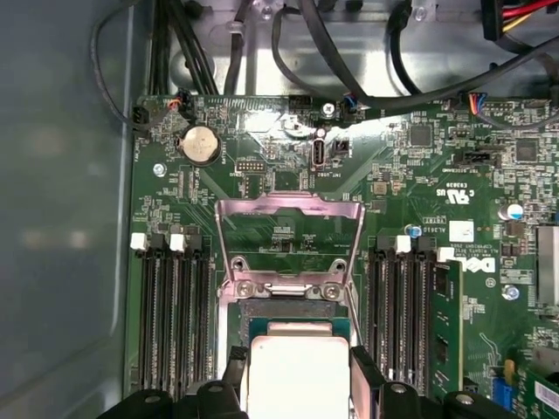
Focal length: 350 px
Camera distance of the spot at 41,44, in cm? Return JSON. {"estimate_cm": 12.9}
For this image, is the camera closer to the spot at 493,353 or not, when compared with the spot at 178,72? Return JSON. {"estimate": true}
the spot at 408,389 further from lens than the cpu cover at pixel 288,205
Return JSON. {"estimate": false}
